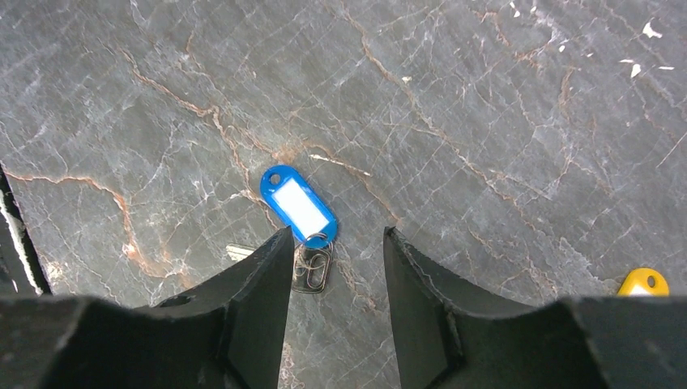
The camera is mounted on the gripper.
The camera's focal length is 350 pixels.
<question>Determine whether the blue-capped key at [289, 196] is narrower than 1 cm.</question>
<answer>No</answer>
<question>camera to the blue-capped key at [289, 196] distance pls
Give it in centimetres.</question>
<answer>Approximately 17.5 cm.</answer>
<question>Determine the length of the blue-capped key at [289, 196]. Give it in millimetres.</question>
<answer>Best guess, 49 mm.</answer>
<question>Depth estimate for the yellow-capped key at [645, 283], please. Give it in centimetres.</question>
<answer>The camera is 17.6 cm from the yellow-capped key at [645, 283].</answer>
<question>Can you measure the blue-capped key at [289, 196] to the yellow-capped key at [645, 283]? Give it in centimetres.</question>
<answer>About 18.5 cm apart.</answer>
